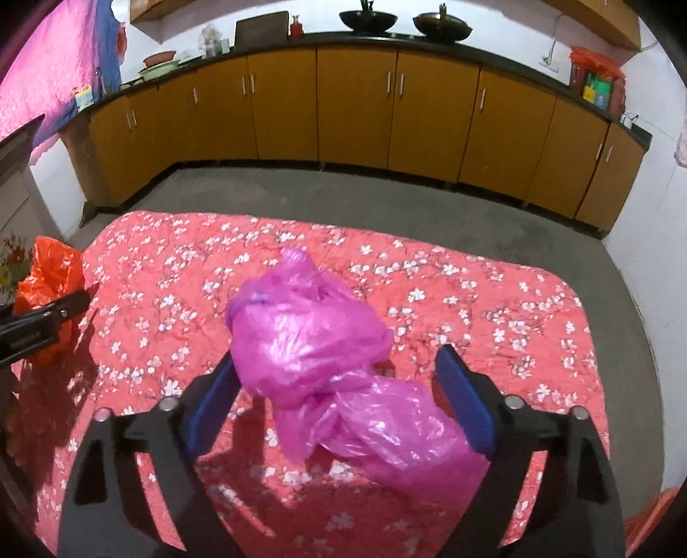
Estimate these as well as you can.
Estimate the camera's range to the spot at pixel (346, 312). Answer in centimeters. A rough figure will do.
9cm.
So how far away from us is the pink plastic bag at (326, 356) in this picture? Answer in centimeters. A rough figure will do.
8cm.
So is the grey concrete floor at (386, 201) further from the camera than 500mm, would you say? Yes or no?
Yes.
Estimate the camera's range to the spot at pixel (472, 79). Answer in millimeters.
801mm.
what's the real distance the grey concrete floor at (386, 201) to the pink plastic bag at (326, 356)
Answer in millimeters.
1178mm.
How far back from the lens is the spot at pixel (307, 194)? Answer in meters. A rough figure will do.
1.22m.
